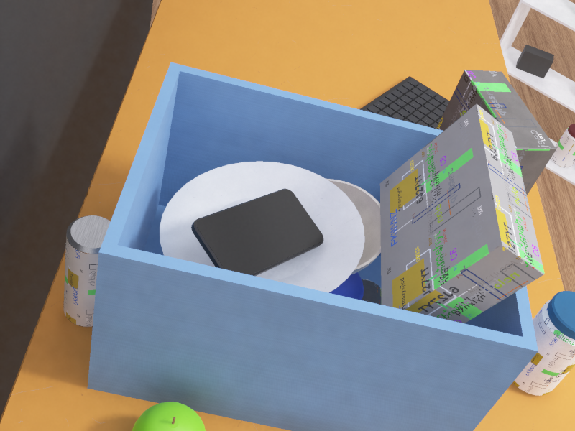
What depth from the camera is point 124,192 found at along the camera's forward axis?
694 millimetres

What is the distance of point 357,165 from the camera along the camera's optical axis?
3.007 feet

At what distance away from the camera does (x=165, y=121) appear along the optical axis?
0.82 metres

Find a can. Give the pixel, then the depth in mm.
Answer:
(83, 267), 765 mm

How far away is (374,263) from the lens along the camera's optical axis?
101.1 centimetres

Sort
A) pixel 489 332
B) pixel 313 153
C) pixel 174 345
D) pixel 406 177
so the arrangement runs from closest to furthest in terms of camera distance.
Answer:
pixel 489 332 → pixel 174 345 → pixel 406 177 → pixel 313 153

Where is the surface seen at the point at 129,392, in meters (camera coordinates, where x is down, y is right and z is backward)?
(0.187, -0.166, -0.787)

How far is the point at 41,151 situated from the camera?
1068 millimetres

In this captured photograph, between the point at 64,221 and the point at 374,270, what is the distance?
645 millimetres

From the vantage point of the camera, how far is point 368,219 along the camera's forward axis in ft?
2.86

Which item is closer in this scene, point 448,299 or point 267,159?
point 448,299

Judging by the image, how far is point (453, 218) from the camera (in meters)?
0.72

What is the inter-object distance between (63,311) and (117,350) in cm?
14.5

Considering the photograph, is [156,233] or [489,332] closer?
[489,332]

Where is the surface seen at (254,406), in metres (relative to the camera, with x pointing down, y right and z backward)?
(0.200, -0.035, -0.783)

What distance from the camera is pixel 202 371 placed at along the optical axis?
74.8cm

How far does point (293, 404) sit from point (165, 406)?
0.13 m

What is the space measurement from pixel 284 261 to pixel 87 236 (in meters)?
0.20
